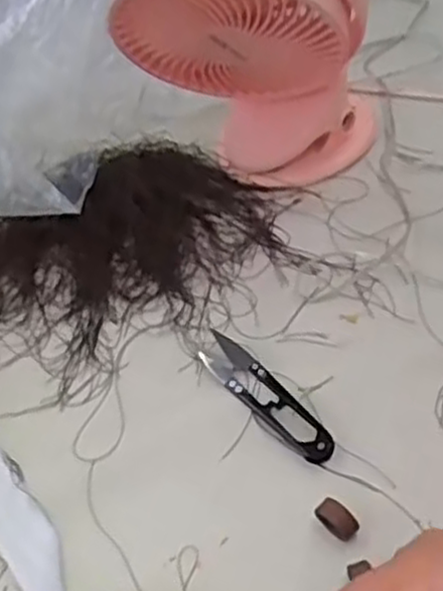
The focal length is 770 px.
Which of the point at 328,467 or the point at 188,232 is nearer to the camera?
the point at 328,467

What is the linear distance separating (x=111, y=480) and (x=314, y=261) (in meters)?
0.18

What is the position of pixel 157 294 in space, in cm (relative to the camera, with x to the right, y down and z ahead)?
(-3.9, 0.0, 47.4)

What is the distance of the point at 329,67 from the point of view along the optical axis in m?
0.46

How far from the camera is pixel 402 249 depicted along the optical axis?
0.46 meters

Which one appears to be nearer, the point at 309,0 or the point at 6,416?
the point at 309,0

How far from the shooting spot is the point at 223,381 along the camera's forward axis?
0.42m

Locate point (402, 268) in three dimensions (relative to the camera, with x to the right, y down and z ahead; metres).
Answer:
(0.107, -0.016, 0.455)

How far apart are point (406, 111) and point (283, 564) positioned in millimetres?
334

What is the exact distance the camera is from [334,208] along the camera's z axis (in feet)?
1.59

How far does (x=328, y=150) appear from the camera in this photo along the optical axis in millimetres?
514

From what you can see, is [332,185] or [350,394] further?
[332,185]

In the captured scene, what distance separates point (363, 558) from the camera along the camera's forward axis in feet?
1.17

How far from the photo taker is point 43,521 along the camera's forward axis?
0.38 m

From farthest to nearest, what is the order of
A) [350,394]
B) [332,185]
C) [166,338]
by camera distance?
[332,185] → [166,338] → [350,394]

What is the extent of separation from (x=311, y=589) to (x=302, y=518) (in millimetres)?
34

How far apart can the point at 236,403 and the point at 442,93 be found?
0.29 meters

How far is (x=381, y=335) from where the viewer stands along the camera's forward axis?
431mm

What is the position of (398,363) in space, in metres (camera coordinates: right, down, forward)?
(0.096, 0.037, 0.417)

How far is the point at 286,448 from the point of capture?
0.39m

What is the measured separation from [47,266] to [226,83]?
0.528ft

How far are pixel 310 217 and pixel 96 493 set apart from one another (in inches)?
8.33

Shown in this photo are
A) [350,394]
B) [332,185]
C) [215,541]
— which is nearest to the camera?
[215,541]
